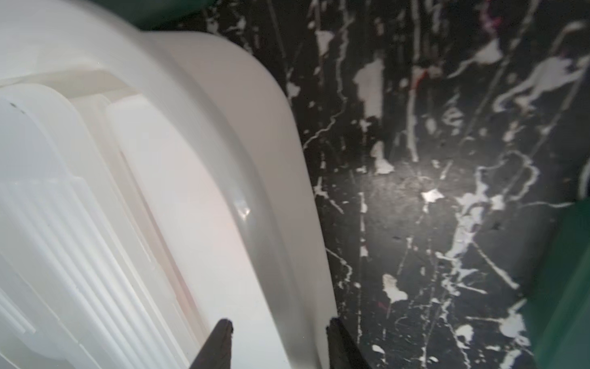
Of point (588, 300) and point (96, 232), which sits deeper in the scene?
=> point (96, 232)
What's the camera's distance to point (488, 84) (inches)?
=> 3.7 inches
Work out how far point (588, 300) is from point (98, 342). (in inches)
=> 10.8 inches
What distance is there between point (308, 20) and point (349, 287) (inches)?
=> 5.1 inches
